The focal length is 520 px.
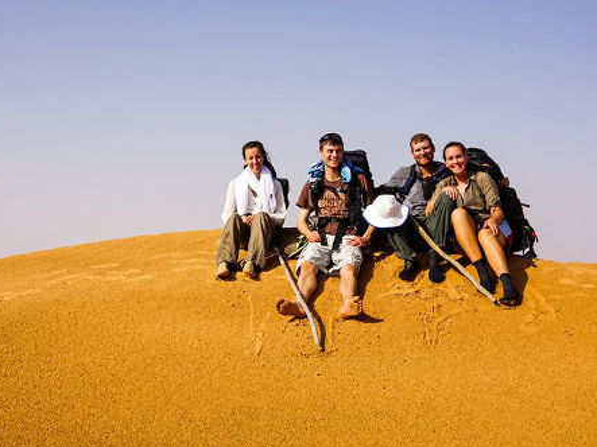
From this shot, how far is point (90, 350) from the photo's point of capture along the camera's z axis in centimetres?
452

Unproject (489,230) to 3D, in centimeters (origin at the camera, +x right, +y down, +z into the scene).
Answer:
(187, 7, 523)

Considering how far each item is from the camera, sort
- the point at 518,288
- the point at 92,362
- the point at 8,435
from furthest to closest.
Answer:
the point at 518,288 → the point at 92,362 → the point at 8,435

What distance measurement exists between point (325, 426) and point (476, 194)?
296cm

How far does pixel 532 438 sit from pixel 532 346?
1081 millimetres

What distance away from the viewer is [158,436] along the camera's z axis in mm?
3642

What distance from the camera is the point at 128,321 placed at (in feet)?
16.3

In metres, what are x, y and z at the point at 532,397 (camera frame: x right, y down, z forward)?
(1.73, 1.29, 3.96)

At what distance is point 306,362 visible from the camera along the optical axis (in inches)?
172

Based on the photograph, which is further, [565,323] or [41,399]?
[565,323]

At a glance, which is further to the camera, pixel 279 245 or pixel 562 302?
pixel 279 245

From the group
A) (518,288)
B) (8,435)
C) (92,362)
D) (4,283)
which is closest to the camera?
(8,435)

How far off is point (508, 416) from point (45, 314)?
4236 mm

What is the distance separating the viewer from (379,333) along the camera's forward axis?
4.73 metres

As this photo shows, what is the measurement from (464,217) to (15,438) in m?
4.30

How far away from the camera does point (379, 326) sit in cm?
481

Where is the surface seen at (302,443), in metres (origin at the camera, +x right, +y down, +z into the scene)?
(0.03, 1.51, 3.58)

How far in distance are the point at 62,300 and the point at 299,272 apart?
2.52 m

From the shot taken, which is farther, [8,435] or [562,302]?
[562,302]

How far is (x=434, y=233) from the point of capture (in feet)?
18.0

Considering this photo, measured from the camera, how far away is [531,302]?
16.5 feet

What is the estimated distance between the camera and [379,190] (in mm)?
6121

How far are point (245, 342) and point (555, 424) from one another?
2.46 meters
